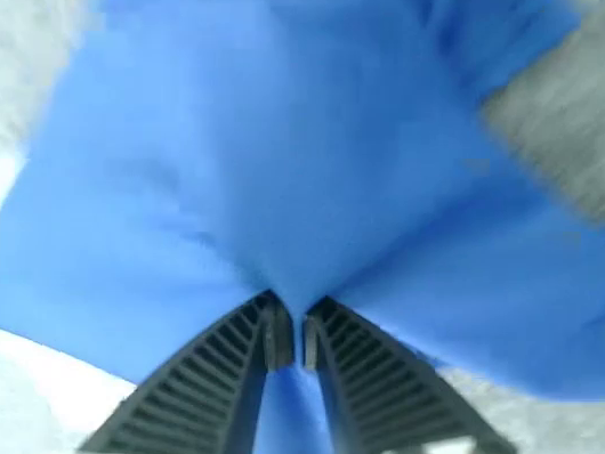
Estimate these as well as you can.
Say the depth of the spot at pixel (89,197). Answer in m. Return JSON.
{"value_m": 0.206}

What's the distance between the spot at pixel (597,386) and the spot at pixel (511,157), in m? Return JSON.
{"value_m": 0.092}

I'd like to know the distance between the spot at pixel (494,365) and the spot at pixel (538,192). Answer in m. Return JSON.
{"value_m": 0.064}

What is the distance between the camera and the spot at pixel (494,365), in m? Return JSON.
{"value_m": 0.186}

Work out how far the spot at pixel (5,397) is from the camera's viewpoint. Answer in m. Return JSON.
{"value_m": 0.274}

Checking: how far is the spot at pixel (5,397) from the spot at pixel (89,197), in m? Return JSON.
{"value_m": 0.139}

